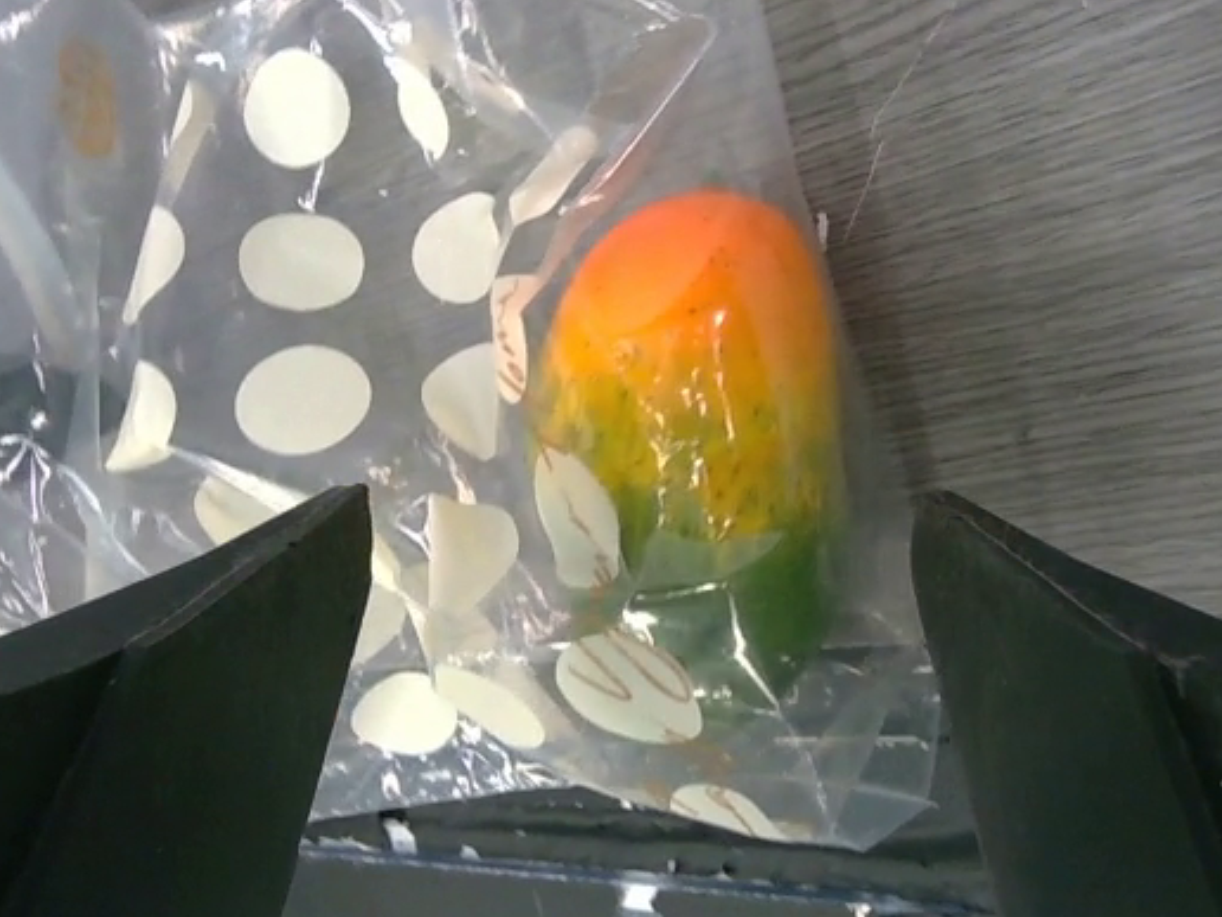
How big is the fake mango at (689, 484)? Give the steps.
Real size ≈ 9.6 cm
Opposite edges: (673, 196), (702, 695)
Apparent size = √((702 − 673)² + (695 − 196)²) = 500 px
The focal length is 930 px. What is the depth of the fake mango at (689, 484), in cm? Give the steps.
Distance = focal length × real size / apparent size = 930 × 9.6 / 500 = 17.9 cm
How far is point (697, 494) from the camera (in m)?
0.17
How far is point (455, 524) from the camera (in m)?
0.20
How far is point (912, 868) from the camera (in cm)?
22.0
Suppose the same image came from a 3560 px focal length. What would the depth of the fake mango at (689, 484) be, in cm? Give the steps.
Distance = focal length × real size / apparent size = 3560 × 9.6 / 500 = 68.4 cm
